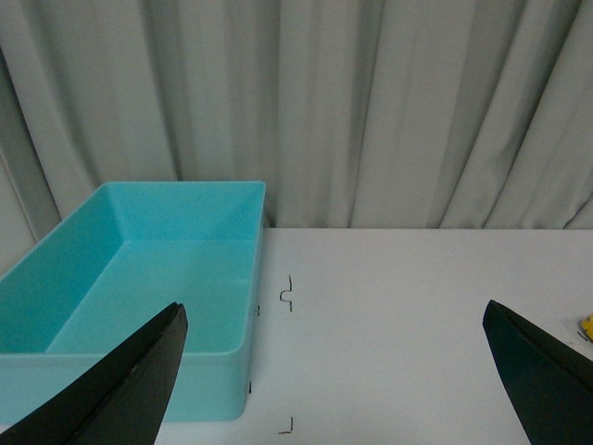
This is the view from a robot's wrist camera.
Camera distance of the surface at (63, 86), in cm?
47.7 centimeters

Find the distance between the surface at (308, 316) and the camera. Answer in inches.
17.8 inches

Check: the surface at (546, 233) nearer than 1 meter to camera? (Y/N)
Y

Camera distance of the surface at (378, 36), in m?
0.436 meters

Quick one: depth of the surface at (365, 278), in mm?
520 millimeters

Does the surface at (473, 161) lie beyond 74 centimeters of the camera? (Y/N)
N

